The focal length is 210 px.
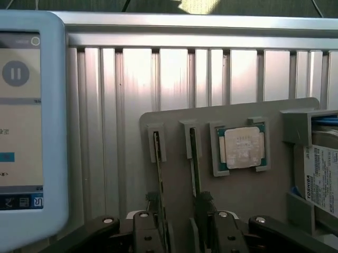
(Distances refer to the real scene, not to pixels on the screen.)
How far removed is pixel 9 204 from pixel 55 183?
4.8cm

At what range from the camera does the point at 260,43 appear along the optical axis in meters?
0.235

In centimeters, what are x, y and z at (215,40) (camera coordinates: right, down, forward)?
(5.3, -9.9, 23.1)

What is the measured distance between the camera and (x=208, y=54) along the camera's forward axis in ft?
0.767

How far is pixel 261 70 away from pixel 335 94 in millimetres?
97

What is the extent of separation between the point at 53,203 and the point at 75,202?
1.65 inches

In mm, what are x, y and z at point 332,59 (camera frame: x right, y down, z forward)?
(193, -83, 243)

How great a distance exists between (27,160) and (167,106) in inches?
5.77

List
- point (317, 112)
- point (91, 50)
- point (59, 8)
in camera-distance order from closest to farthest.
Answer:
point (317, 112)
point (91, 50)
point (59, 8)

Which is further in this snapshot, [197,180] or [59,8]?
[59,8]

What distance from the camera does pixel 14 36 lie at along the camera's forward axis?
0.619 feet

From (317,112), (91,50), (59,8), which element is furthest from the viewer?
(59,8)

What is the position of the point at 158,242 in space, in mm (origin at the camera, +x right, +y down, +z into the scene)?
(-4, 44, 81)

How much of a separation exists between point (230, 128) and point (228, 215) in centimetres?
13.0

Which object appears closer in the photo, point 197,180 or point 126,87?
point 197,180

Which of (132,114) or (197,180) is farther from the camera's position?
(132,114)

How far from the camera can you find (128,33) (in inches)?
8.83

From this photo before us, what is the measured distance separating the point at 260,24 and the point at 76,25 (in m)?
0.202

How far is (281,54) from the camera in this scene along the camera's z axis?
23.8 centimetres

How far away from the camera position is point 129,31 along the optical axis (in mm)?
224

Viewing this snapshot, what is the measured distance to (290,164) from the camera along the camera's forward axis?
238mm

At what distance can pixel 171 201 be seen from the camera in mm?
230

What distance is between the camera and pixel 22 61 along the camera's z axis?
0.190 m
